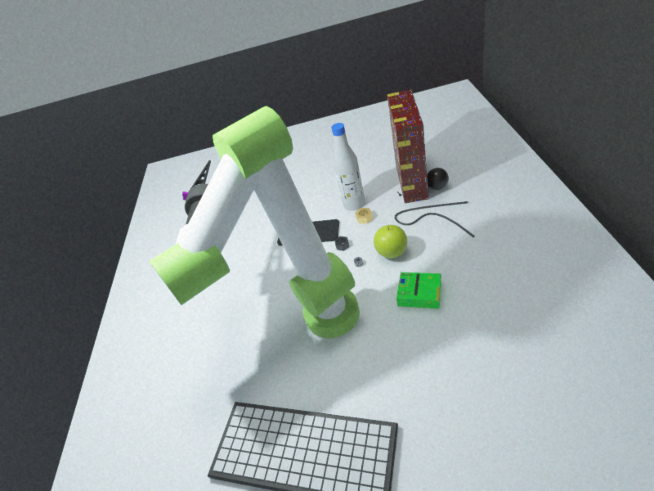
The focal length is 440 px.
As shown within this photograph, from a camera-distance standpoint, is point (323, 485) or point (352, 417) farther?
point (352, 417)

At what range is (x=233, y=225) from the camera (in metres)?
0.710

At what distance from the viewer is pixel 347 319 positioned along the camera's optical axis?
2.849 ft

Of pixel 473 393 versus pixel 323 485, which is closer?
pixel 323 485

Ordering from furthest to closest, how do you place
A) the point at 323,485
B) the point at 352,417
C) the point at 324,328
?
1. the point at 324,328
2. the point at 352,417
3. the point at 323,485

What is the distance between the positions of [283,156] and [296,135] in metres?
0.807

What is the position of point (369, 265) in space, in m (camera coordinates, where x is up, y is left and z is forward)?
(-0.045, -0.096, 1.004)

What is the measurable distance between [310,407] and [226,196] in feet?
1.316

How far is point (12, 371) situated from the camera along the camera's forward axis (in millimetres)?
2278

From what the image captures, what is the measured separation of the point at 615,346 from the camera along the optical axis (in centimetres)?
75.4

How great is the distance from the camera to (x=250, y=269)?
42.37 inches

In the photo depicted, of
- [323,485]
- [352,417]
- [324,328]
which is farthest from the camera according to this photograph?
[324,328]

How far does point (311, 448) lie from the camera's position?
72.3 cm

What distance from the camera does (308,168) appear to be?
133.5 cm

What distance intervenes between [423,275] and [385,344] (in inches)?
6.64

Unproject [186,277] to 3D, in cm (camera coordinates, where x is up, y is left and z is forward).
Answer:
(-4.8, 21.5, 67.9)

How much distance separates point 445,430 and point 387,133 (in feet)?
3.034

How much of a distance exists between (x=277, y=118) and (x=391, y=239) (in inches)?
15.50

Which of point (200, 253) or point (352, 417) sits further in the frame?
point (352, 417)

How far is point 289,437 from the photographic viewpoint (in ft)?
2.440

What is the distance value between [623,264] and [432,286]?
371 mm

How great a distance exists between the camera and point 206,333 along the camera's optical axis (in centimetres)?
96.4

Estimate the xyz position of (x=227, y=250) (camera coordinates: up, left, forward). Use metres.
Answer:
(-0.014, 0.257, 1.144)
